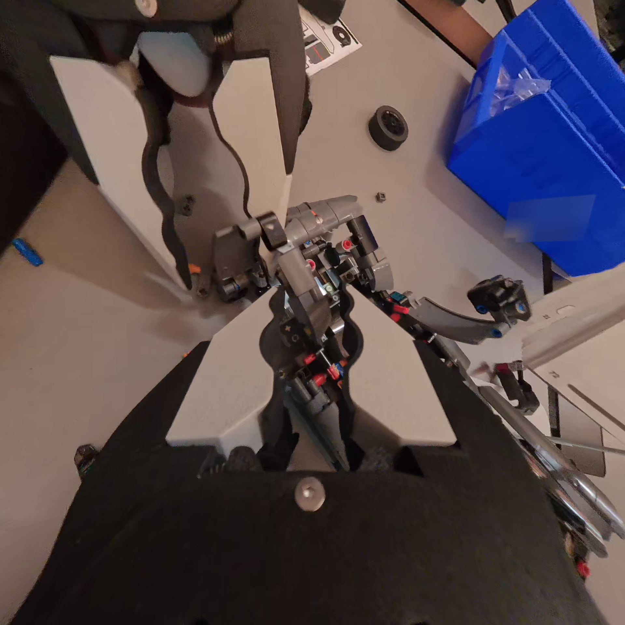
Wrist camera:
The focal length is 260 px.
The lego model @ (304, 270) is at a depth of 5.3 inches.
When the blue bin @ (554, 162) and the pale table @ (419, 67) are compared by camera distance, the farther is the pale table.
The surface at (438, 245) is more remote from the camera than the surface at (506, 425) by 5.1 inches.
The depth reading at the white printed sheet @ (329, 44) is 11.1 inches.
